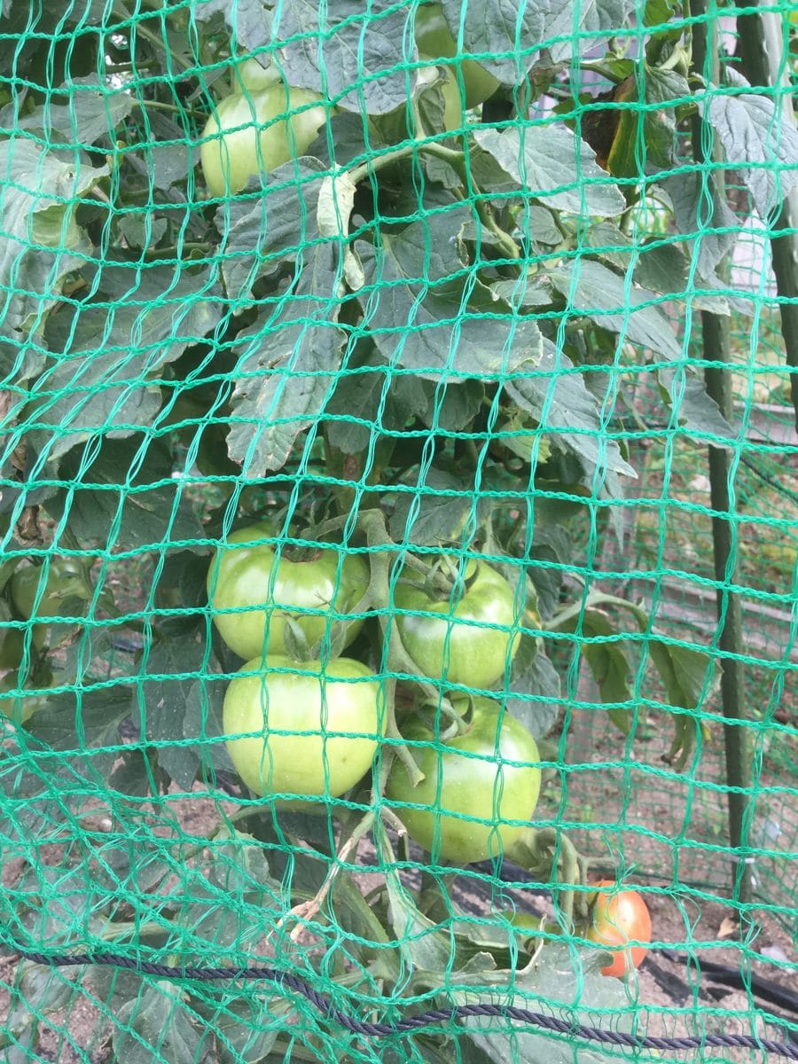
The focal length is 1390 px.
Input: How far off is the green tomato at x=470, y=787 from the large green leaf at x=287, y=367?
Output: 8.4 inches
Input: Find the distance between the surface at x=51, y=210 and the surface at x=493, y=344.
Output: 9.3 inches
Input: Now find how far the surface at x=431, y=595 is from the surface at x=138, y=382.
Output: 6.7 inches
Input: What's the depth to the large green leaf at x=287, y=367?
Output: 23.7 inches
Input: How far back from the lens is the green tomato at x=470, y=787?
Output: 25.5 inches
